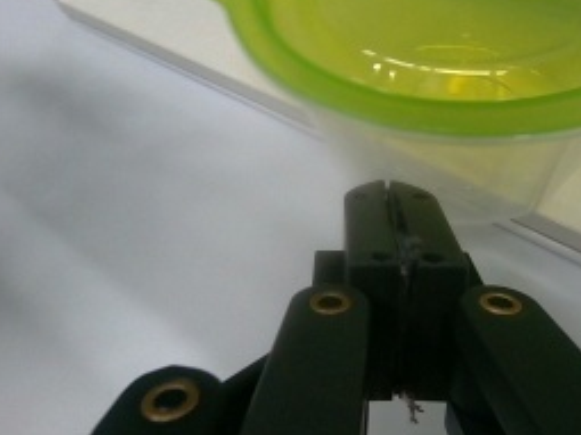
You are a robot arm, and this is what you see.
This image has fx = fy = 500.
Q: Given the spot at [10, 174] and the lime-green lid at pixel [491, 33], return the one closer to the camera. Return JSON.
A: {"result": "lime-green lid at pixel [491, 33]"}
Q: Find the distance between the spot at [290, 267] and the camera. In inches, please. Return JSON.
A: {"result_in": 6}
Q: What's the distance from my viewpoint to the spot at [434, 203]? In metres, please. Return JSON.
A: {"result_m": 0.10}
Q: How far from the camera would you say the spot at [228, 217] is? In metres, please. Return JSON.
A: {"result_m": 0.18}
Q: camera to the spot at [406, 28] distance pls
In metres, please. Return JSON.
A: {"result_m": 0.18}
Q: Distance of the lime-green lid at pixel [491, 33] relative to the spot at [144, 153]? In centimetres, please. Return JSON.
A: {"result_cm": 14}
